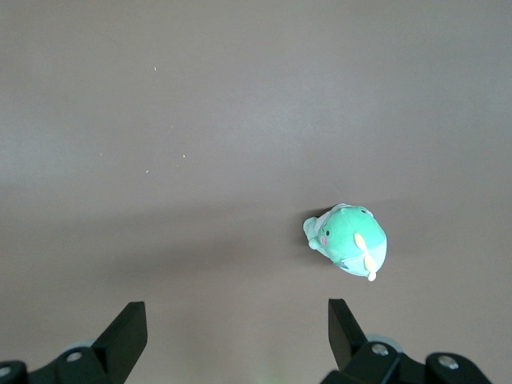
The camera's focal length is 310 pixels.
Prompt: Is the plush toy to your left, gripper-wise?
A) No
B) Yes
Response: A)

Prompt: Along the gripper's pointing direction, would the plush toy lie beyond a 10 cm advance?
A) Yes
B) No
Response: A)

